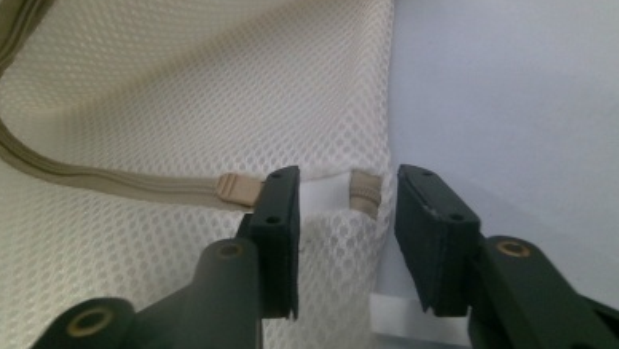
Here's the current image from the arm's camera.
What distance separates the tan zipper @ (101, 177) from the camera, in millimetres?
Roughly 148 mm from the viewpoint.
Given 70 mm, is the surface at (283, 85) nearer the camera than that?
no
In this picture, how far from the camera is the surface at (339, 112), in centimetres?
13.1 cm or so.
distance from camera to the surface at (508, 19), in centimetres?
About 15.4 cm.
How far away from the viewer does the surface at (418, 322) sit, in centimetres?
Roughly 10.4 cm from the viewpoint.
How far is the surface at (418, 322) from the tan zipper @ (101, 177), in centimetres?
That's roughly 13.6 cm.
